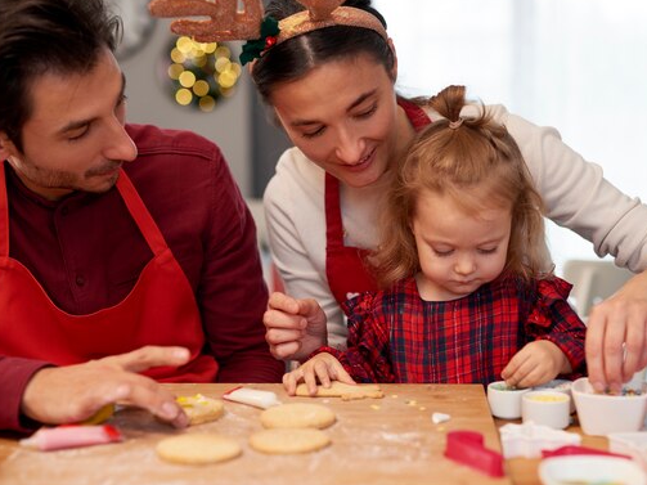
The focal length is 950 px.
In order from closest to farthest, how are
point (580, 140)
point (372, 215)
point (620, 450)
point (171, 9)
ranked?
point (620, 450) → point (171, 9) → point (372, 215) → point (580, 140)

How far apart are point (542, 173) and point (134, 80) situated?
12.5 ft

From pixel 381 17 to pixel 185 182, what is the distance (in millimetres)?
485

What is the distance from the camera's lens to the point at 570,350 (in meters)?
1.49

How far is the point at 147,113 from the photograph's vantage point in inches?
206

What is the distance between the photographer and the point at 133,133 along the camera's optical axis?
1.86 metres

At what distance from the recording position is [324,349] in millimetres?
1632

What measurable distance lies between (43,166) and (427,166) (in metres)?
0.65

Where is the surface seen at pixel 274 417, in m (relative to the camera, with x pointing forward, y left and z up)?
(1.28, 0.07, -0.24)

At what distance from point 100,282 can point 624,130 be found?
405 cm

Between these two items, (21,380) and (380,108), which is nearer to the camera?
(21,380)

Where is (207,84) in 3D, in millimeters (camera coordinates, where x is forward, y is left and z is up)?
(5173, 626, 857)

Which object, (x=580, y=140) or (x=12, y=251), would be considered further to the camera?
(x=580, y=140)

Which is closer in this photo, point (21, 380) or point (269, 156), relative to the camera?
point (21, 380)

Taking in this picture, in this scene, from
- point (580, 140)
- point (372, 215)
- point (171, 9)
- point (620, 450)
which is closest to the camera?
point (620, 450)

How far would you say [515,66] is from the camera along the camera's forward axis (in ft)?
16.9

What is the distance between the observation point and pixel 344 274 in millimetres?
1859

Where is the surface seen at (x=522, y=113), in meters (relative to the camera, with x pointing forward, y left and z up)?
(5.17, -1.09, 0.70)

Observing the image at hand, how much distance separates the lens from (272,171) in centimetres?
517

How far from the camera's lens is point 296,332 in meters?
1.63

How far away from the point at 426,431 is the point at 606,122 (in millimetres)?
4263

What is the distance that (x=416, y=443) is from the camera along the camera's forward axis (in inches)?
46.2

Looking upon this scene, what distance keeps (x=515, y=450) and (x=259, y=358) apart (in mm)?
778
